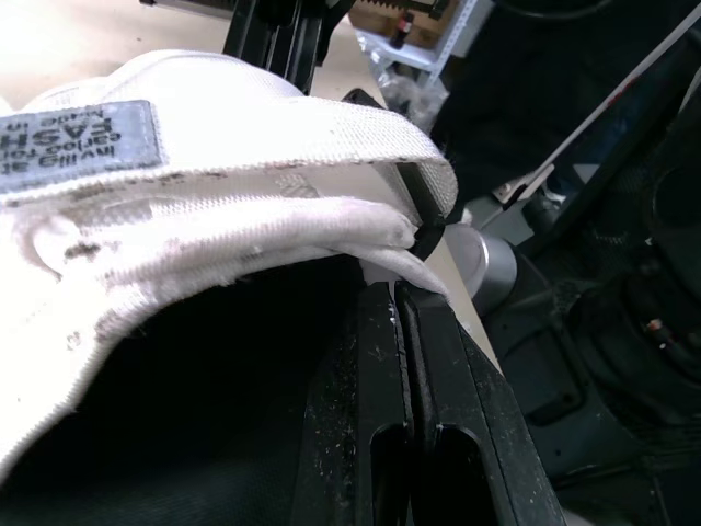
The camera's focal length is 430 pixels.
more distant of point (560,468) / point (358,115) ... point (560,468)
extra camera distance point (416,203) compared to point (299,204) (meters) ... 0.030
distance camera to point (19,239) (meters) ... 0.060
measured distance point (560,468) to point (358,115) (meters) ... 0.306
